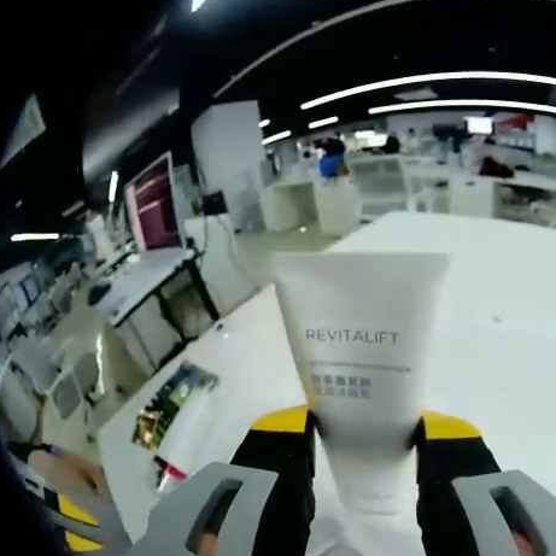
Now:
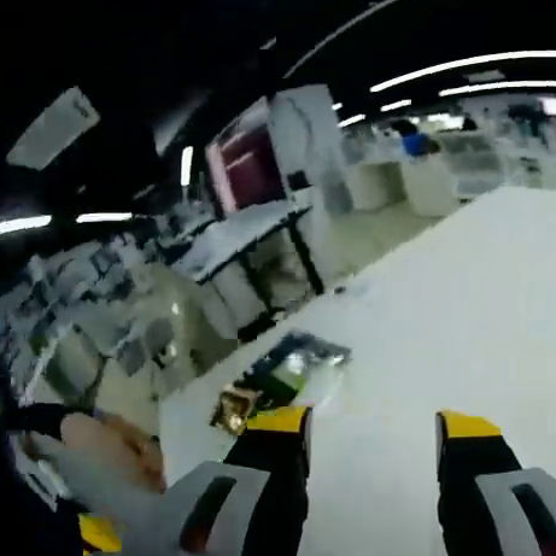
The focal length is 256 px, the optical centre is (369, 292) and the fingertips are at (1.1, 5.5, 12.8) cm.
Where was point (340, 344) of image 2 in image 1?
[212, 372]
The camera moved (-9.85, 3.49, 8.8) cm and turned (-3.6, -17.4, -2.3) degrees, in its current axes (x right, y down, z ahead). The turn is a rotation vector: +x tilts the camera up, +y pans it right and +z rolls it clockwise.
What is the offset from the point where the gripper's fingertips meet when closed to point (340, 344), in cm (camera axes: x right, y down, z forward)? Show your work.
In image 1: (212, 372)
Lens distortion: too large to triangulate
Estimated depth ≈ 31.2 cm
Right of the camera = (x − centre x) × depth / focal length = (340 − 369) × 31.2 / 256 = -3.5 cm
Down from the camera = (y − centre y) × depth / focal length = (344 − 292) × 31.2 / 256 = 6.3 cm
From the fingertips = (right, down, depth) − fingertips = (-3.5, 6.3, 31.2) − (1.1, 5.5, 12.8) = (-4.6, 0.8, 18.4) cm
Would closing now pinch that exact spot? no
